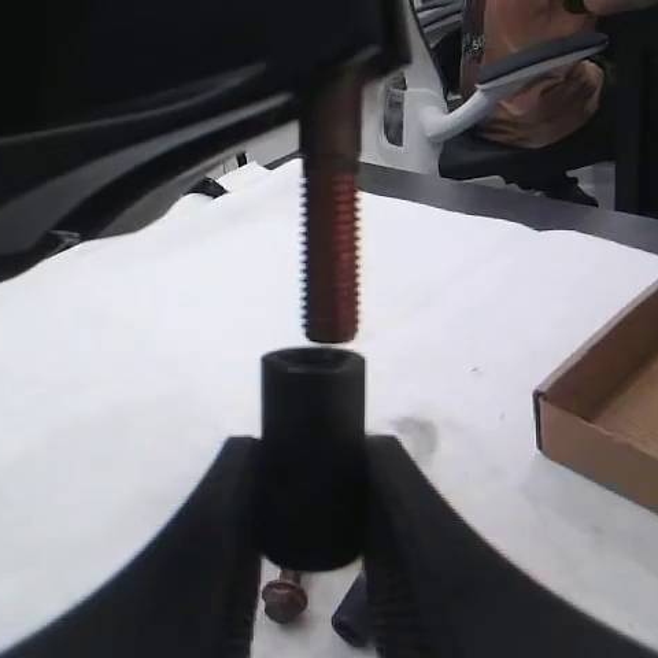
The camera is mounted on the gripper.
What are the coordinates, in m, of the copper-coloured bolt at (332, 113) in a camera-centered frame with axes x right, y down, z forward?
(0.003, -0.027, 0.098)
